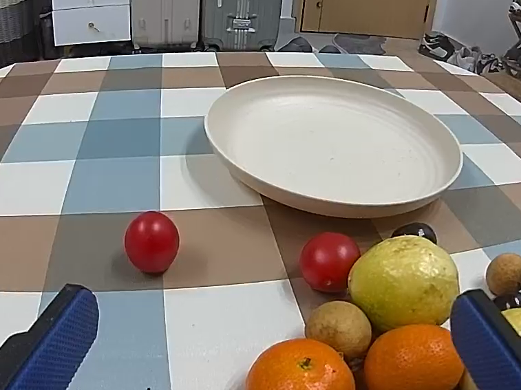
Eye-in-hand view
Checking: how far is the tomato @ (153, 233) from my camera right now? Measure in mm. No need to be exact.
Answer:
224 mm.
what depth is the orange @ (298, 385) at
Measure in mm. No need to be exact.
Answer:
146 mm.
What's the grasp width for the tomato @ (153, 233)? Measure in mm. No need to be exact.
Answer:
31 mm.
